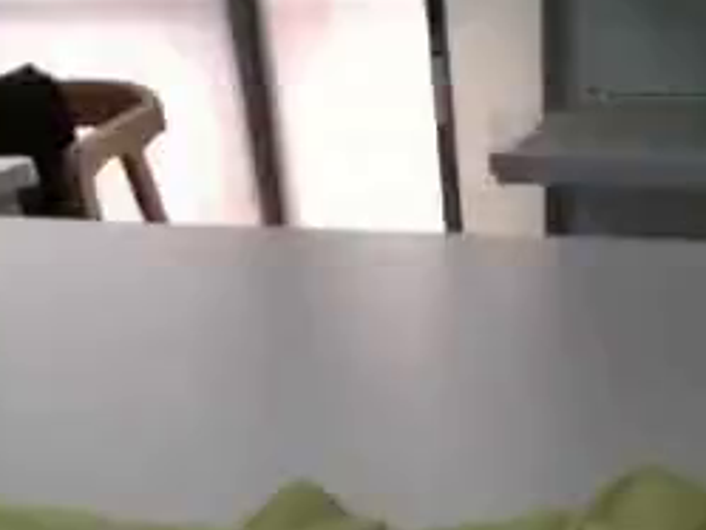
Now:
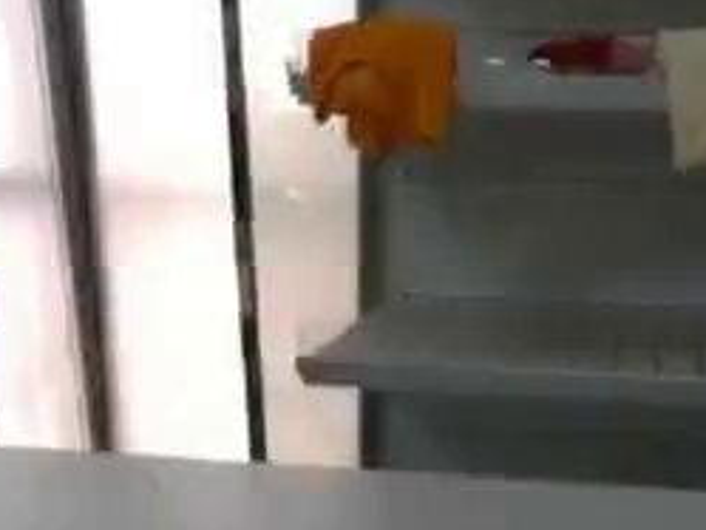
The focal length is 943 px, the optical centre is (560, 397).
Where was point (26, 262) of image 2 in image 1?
[199, 80]
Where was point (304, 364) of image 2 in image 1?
[498, 160]
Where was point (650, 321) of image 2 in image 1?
out of view
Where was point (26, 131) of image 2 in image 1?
out of view
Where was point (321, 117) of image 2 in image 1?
out of view
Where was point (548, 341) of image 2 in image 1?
out of view
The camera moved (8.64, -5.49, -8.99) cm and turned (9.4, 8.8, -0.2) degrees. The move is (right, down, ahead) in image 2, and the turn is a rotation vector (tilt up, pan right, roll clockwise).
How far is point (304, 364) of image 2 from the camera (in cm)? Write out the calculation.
In image 1: (498, 160)
Lens distortion: small
With the camera's turn undone = (498, 160) rotated by (-9.4, -8.8, 0.2) degrees = (354, 316)
Disparity in x = 354 - 304 = 50 px
Pixels from centre = 354 - 560 = -206 px
Depth = (focal length * move right - pixels from centre * move ahead) / disparity = (943 * 8.64 - (-206) * (-8.99)) / 50 = (8147.52 - 1851.94) / 50 = 6295.58 / 50 = 125.9 cm
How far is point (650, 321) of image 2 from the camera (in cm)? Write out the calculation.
In image 1: out of view, so can't triangulate
Estimated depth ~ 145.8 cm
